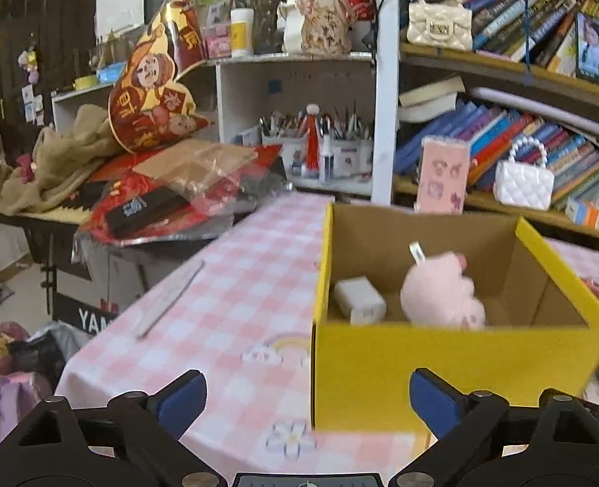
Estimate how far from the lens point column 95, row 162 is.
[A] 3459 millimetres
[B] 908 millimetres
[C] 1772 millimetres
[B] 908 millimetres
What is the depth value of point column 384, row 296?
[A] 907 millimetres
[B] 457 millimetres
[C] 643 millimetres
[B] 457 millimetres
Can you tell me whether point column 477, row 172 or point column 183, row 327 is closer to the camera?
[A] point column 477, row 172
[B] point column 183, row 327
[B] point column 183, row 327
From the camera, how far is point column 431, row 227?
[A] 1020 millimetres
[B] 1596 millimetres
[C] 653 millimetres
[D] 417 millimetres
[D] 417 millimetres
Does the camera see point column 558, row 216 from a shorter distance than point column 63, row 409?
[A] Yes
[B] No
[B] No
